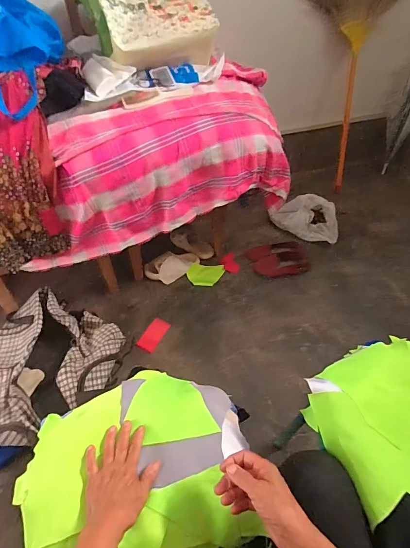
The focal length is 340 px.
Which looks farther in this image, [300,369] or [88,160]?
[300,369]

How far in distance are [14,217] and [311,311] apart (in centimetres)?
103.3

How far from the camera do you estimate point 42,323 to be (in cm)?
108.9

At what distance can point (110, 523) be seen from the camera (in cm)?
44.9

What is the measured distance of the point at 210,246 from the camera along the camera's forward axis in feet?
4.97

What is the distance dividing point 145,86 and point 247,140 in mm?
334

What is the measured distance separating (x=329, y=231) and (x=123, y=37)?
3.865 ft

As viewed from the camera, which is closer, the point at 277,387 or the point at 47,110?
the point at 47,110

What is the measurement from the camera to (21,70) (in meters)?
0.85

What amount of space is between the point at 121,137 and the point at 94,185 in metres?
0.14

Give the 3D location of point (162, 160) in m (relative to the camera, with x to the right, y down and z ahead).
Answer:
(-0.117, -0.311, 0.919)

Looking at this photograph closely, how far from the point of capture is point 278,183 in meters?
1.20

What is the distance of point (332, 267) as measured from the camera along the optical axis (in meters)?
1.42

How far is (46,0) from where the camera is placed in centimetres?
105.4

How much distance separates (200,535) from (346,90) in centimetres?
183.5

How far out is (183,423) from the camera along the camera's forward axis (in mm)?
618

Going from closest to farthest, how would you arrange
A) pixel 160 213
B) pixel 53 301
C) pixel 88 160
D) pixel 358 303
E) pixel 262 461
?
pixel 262 461 → pixel 88 160 → pixel 160 213 → pixel 53 301 → pixel 358 303

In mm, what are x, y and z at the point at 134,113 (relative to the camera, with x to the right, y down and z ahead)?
(-190, -434, 909)

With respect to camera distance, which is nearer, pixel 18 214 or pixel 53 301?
pixel 18 214

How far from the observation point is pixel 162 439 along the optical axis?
0.59m

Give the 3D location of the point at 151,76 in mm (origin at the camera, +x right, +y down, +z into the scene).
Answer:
(-158, -579, 985)

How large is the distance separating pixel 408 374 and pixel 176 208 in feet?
2.42

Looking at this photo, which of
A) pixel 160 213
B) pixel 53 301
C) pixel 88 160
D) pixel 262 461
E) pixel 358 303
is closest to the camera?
pixel 262 461
